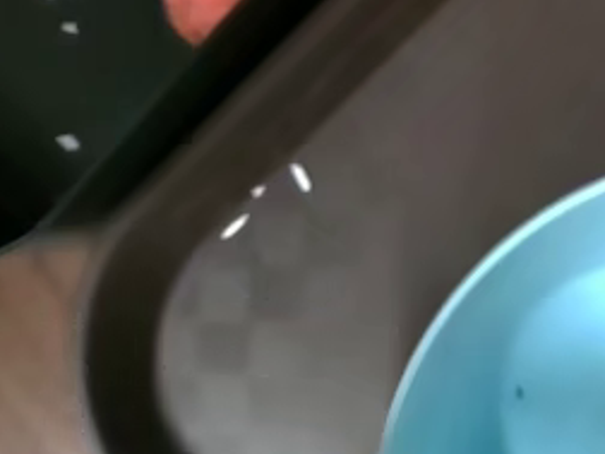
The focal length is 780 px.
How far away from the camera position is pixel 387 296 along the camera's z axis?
170 millimetres

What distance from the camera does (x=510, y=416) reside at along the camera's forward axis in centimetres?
15.7

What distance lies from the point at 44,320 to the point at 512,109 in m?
0.119

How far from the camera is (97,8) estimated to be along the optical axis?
0.193 meters

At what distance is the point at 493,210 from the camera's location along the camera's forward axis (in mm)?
169

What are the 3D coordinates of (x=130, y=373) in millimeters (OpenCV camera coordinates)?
(-39, 33, 177)

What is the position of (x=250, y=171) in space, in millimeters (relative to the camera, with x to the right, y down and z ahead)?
(-11, -12, 178)

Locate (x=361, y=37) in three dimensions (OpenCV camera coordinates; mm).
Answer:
(13, -42, 174)

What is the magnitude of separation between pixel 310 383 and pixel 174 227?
0.046 metres

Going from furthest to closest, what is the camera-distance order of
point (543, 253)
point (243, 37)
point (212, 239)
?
point (212, 239), point (243, 37), point (543, 253)

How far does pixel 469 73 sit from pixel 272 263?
61mm

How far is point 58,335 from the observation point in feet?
0.608

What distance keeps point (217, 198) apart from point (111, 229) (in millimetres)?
24

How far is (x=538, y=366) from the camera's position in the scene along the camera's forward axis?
0.513 ft

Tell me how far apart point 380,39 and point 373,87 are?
0.035 ft

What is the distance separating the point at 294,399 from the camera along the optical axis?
17.1 cm

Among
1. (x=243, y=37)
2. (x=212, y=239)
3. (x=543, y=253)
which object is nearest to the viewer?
(x=543, y=253)

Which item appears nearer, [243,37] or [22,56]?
[243,37]

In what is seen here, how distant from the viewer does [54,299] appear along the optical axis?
0.187 m

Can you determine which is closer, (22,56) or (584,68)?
(584,68)

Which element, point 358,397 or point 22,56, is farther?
point 22,56

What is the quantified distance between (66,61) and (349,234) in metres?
0.081

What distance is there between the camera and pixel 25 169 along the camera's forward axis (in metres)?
0.191
